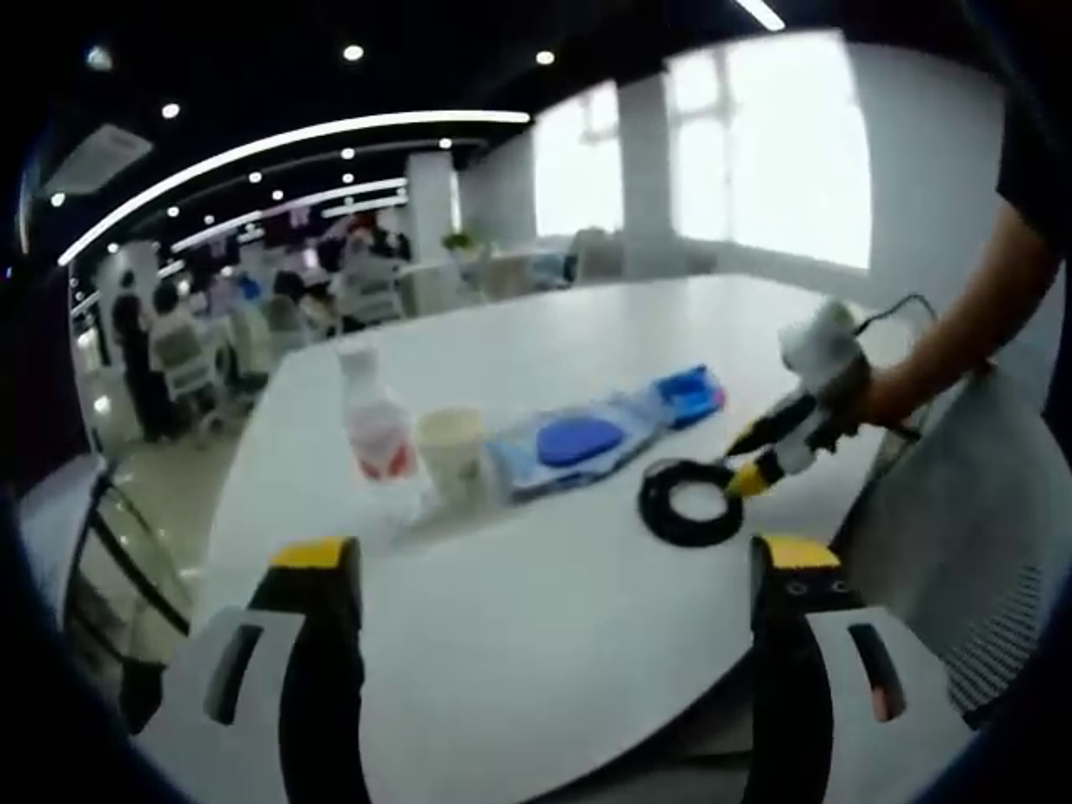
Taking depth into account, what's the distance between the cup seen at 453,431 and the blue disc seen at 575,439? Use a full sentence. The direct distance between the cup seen at 453,431 and the blue disc seen at 575,439 works out to 15.3 centimetres.
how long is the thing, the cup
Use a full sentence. From one end to the other, the cup is roughly 9.2 centimetres.
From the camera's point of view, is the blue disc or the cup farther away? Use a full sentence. Ranking the cup and the blue disc by depth, the farther comes out as the blue disc.
